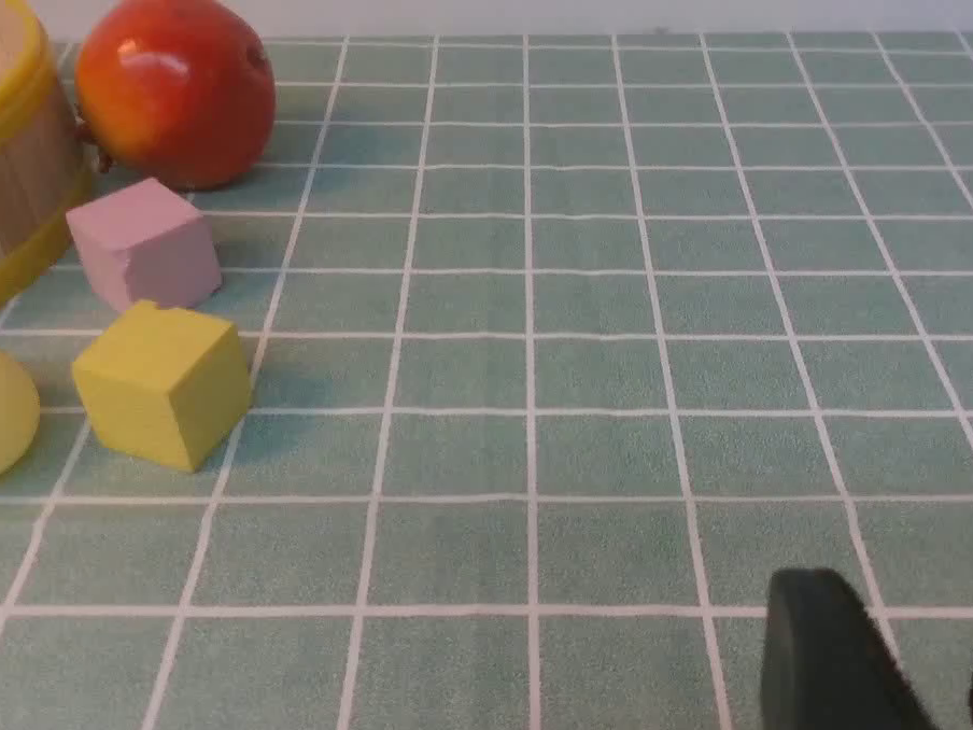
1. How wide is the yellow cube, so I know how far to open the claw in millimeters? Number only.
54
